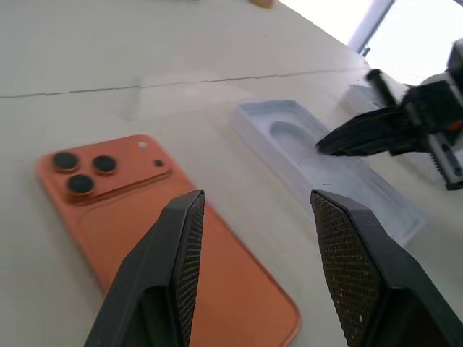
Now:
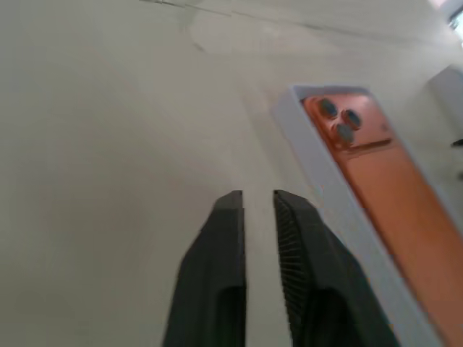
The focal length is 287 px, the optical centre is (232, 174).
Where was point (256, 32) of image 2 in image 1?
[181, 93]
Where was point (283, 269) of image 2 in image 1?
on the gripper
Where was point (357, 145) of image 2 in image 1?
moved
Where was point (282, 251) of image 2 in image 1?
on the gripper
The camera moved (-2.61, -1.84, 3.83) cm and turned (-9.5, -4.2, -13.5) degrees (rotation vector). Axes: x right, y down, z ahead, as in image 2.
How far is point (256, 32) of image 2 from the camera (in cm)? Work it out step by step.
Same point in image 1: (181, 93)
Lens distortion: small
Corrected for the turn = (181, 93) rotated by (9.5, 4.2, 13.5) degrees = (227, 32)
Shift in x = 227 - 256 = -29 px
Pixels from centre = 227 - 232 = -5 px
Depth = (focal length · move right - pixels from centre · move ahead) / shift = (287 · (-2.61) - (-5) · 3.83) / (-29) = (-749.07 - (-19.15)) / (-29) = -729.92 / (-29) = 25.2 cm
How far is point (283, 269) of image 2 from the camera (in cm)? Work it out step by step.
Same point in image 1: it moves with the camera, so can't triangulate
Estimated depth ≈ 7.4 cm
